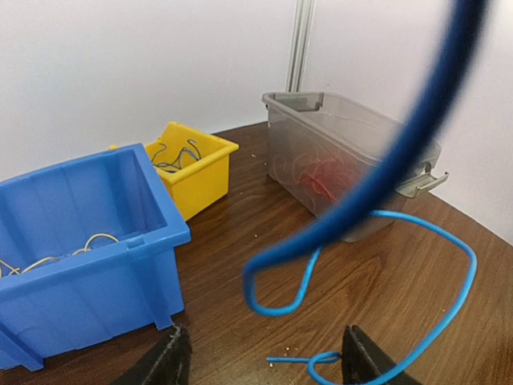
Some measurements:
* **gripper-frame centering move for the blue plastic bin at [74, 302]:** 14 cm to the left, 4 cm down.
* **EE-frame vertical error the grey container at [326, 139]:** 3 cm up.
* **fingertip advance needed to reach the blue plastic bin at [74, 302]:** 4 cm.
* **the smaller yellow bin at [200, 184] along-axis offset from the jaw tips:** 24 cm.
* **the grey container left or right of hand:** Right.
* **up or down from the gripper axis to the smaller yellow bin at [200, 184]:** Down.
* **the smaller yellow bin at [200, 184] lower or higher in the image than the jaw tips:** Higher.
